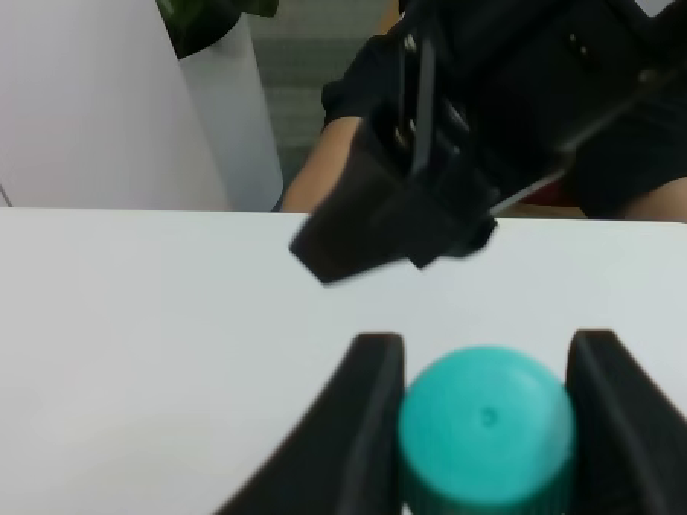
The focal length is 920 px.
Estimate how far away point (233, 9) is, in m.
1.577
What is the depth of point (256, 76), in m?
1.727
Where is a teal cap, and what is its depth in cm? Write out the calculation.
Position in the image: (486, 418)
Opposite edges: (399, 440), (575, 440)
Size in the image = 575 - 399 = 176 px
Real size ≈ 2.0 cm
Depth = focal length · real size / size in the image = 920 · 2.0 / 176 = 10.5 cm
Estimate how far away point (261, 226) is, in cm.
68.2
